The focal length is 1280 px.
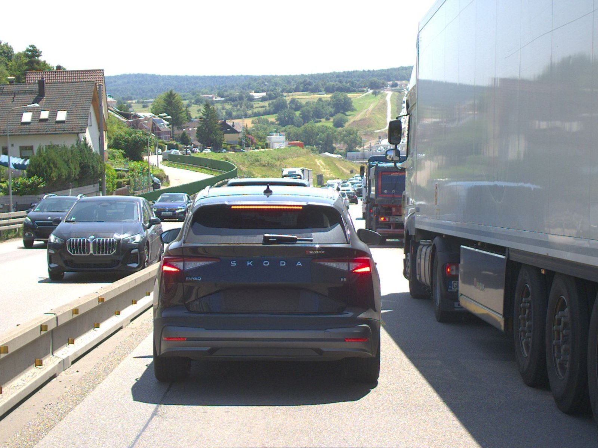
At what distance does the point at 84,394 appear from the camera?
9996 millimetres

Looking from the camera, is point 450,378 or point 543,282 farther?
point 450,378

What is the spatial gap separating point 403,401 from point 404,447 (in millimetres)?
1732

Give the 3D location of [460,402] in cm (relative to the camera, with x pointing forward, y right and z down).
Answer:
(960, 121, 133)

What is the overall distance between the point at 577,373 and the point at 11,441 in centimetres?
383

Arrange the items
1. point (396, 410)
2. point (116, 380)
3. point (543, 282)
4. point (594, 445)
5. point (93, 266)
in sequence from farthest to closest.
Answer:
point (93, 266) → point (116, 380) → point (543, 282) → point (396, 410) → point (594, 445)

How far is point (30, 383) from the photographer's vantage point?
31.6 feet

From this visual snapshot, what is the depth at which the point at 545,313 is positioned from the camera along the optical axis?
393 inches

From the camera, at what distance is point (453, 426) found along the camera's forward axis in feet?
28.6

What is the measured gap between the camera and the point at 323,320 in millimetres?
9389

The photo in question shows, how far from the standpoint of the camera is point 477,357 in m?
12.3

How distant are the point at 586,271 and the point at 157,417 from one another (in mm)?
3131

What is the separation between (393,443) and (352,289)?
3239 millimetres

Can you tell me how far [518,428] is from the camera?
8.48m

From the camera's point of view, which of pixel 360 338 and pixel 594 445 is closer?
pixel 594 445

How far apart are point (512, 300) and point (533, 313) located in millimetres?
796

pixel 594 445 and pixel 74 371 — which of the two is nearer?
pixel 594 445

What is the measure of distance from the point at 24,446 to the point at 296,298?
91.9 inches

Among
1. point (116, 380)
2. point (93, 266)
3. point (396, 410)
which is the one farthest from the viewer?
point (93, 266)

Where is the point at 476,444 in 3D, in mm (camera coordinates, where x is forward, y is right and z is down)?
(7991, 1107, 1368)

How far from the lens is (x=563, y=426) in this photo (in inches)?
341

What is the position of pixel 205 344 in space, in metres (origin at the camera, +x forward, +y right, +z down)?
(9.30, -0.68, 0.87)

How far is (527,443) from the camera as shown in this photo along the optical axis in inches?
318
